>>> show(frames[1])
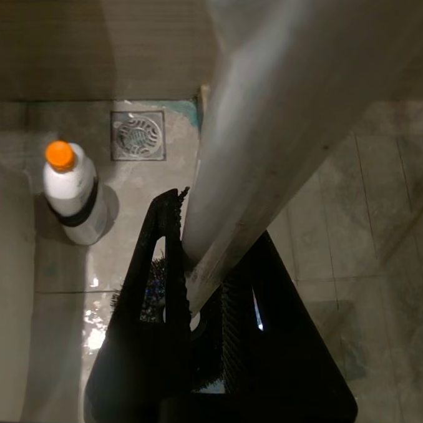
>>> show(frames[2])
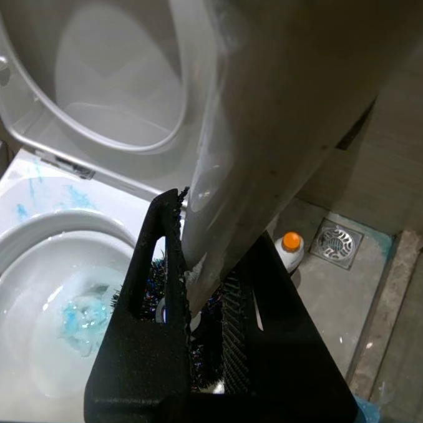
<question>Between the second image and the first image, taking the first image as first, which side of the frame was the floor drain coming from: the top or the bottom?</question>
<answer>the top</answer>
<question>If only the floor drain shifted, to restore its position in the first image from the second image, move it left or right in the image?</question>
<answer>left</answer>
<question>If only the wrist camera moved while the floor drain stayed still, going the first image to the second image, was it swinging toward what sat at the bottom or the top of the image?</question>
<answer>the top</answer>
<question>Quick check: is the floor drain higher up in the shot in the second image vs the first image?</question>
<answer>no</answer>
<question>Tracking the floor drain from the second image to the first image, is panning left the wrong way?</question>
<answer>no</answer>
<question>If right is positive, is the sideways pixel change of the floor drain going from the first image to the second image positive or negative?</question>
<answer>positive</answer>
